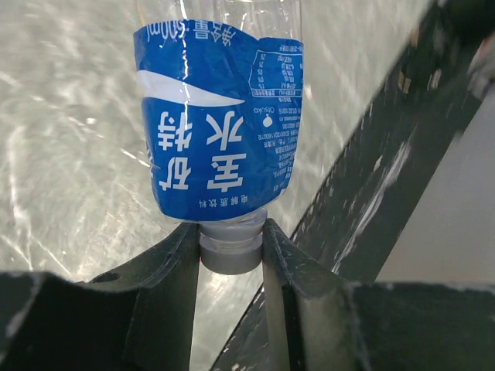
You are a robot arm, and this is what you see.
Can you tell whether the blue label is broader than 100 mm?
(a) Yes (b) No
b
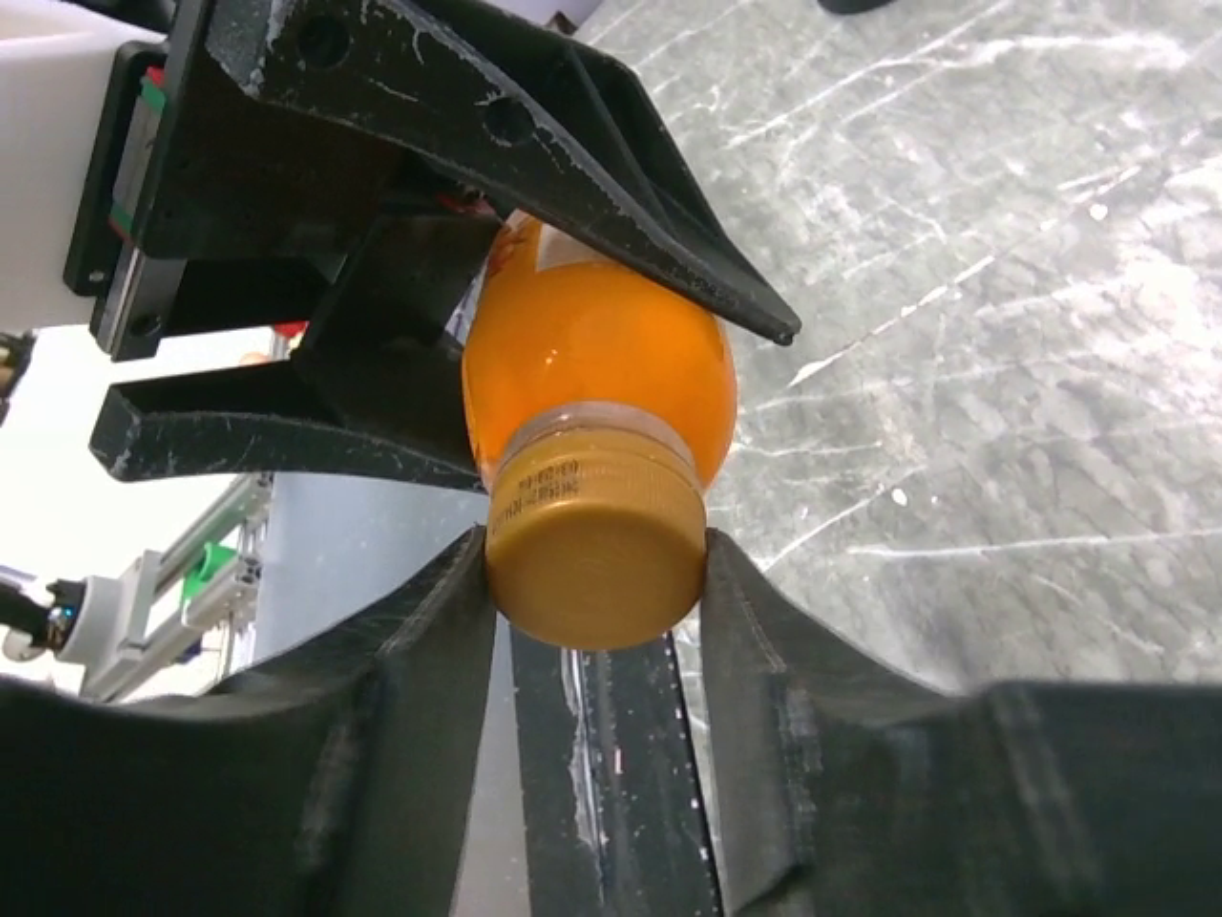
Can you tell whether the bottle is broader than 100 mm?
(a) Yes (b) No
b
